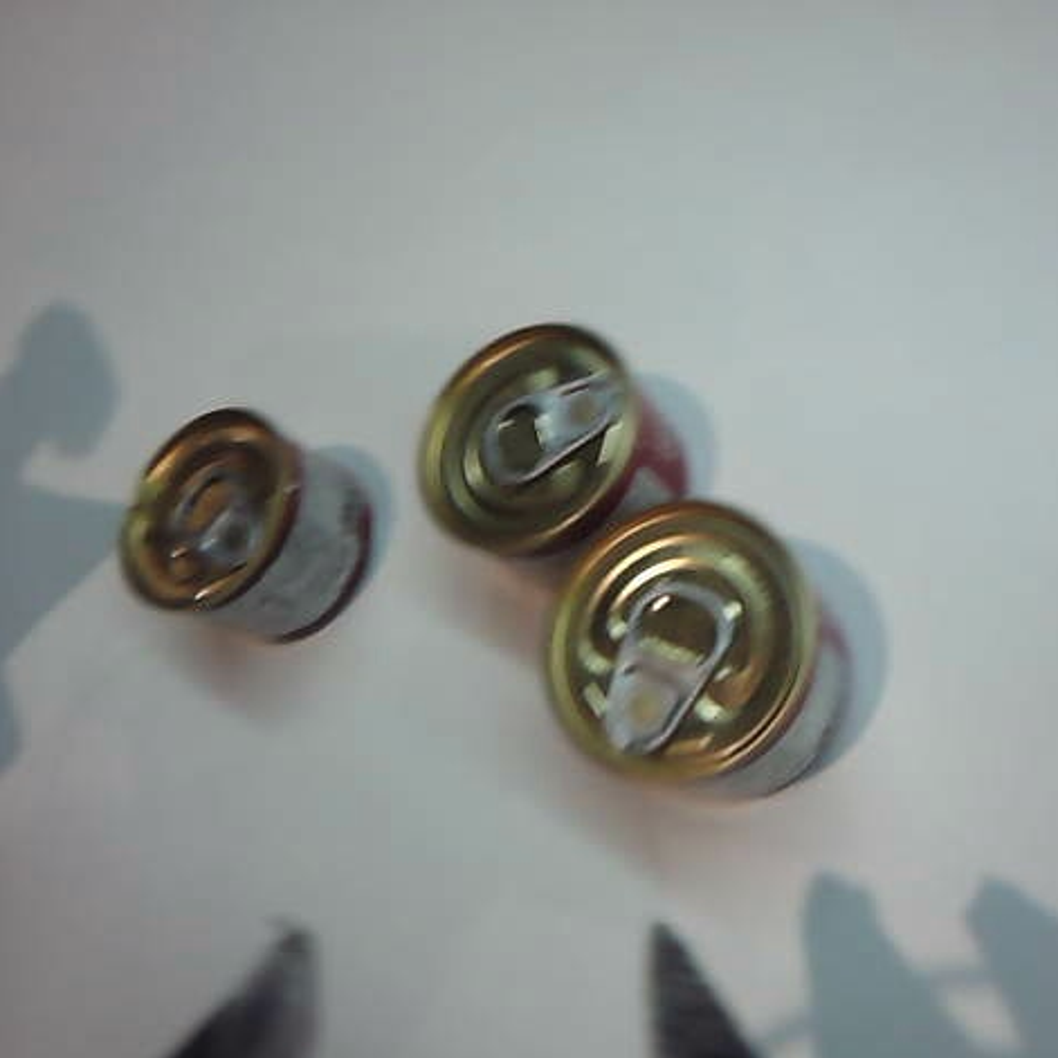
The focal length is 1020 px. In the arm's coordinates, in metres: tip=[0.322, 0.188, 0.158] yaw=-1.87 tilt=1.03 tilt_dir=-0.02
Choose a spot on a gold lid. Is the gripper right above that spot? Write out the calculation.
Gold lid: pixel (683, 645)
Where the gripper would land: (811, 971)
Error right in the image ≈ -0.011 m
Error up in the image ≈ 0.055 m
Image right, in the arm's axes = (cos(yaw), sin(yaw)) = (cos(-1.87), sin(-1.87)) = (-0.295, -0.956)
Image up, in the arm's axes = (-sin(yaw), cos(yaw)) = (0.956, -0.295)
Move = error right · image right + error up · image up = -0.011 · (-0.295, -0.956) + 0.055 · (0.956, -0.295) = (0.056, -0.006) m
New position = tip + move = (0.322, 0.188) + (0.056, -0.006) = (0.378, 0.182) m
Length of the move = √(0.056² + (-0.006)²) = 0.056 m
Lined up (within 0.02 m)? 0.056 ≥ 0.02, so no
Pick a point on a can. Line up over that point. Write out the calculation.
Can: pixel (243, 529)
Where the gripper would land: (811, 971)
Error right in the image ≈ -0.126 m
Error up in the image ≈ 0.098 m
Image right, in the arm's axes = (cos(yaw), sin(yaw)) = (cos(-1.87), sin(-1.87)) = (-0.295, -0.956)
Image up, in the arm's axes = (-sin(yaw), cos(yaw)) = (0.956, -0.295)
Move = error right · image right + error up · image up = -0.126 · (-0.295, -0.956) + 0.098 · (0.956, -0.295) = (0.131, 0.092) m
New position = tip + move = (0.322, 0.188) + (0.131, 0.092) = (0.453, 0.280) m
Length of the move = √(0.131² + 0.092²) = 0.160 m
Lined up before moving (within 0.02 m)? 0.160 ≥ 0.02, so no
